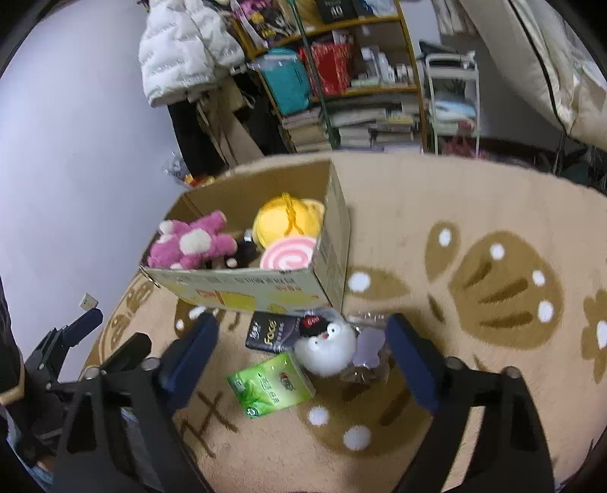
(1) How far back from the lens is the open cardboard box seen at (326, 266)? Report lengths in meters. Return JSON.
Solution: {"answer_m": 0.195}
(2) How far back from the lens is the beige patterned blanket seen at (474, 212)? Report lengths in meters. Return JSON.
Solution: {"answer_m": 0.261}
(3) How far back from the lens is the small white plush bird seen at (326, 349)? Report lengths in meters. Return JSON.
Solution: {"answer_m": 0.197}
(4) How far back from the lens is the green tissue pack seen at (271, 385)? Report lengths in meters. Return JSON.
Solution: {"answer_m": 0.191}
(5) How far back from the lens is the pink plush toy seen at (194, 247)? Report lengths in meters. Return JSON.
Solution: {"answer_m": 0.265}
(6) How far back from the lens is the surface at (323, 364)? Report lengths in meters. Return JSON.
Solution: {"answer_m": 0.191}
